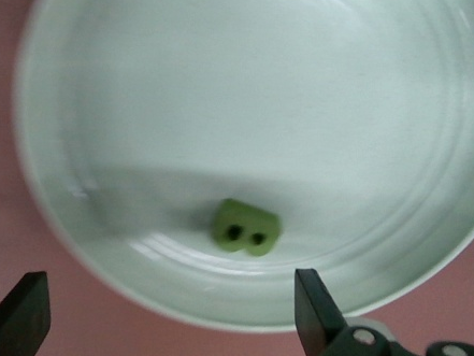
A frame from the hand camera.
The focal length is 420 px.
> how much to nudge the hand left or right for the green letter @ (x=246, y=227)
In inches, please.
right 1.3
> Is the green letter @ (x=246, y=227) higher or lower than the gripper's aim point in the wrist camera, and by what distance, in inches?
up 0.3
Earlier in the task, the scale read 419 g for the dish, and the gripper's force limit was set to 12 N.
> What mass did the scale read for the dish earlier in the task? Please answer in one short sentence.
The scale read 419 g for the dish.
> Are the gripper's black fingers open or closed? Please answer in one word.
Open
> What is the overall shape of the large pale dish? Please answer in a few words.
Round, with a curved rim
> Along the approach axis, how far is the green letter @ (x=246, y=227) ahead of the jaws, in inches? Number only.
1.3
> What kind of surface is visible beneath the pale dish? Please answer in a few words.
A plain, pinkish surface
